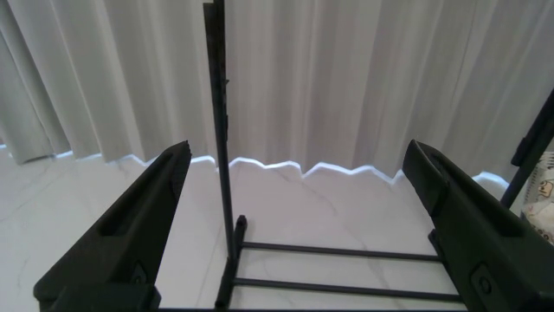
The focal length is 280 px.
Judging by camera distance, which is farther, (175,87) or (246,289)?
(175,87)

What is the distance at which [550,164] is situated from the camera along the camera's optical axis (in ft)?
2.054

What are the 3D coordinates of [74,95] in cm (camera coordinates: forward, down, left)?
(120.8, -27.5, 87.8)

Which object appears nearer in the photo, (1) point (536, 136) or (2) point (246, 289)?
(1) point (536, 136)

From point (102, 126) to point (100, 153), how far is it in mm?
178

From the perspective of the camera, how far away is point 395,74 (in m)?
1.135

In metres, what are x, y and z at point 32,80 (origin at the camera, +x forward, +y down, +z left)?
(1.180, -0.336, 1.039)

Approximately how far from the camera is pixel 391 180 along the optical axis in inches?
51.77

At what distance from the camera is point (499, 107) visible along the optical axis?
1.160 meters

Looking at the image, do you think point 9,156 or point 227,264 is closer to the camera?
point 227,264

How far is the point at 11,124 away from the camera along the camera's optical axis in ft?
4.116

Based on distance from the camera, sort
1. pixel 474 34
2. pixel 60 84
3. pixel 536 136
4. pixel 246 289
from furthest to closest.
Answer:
pixel 60 84 > pixel 474 34 > pixel 246 289 > pixel 536 136

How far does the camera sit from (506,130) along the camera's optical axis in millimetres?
1222

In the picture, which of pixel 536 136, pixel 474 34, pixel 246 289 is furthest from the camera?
pixel 474 34

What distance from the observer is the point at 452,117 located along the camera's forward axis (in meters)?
1.160

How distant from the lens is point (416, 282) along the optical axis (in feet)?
2.865

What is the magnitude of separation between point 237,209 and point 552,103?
3.154 ft

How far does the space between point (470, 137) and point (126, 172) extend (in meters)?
1.573

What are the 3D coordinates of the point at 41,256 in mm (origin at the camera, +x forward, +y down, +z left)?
(897, 315, 757)

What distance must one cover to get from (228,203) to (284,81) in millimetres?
648

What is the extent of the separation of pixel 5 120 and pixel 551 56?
2.277 meters

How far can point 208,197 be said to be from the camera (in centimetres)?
117.5

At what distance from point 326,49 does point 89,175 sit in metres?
1.168
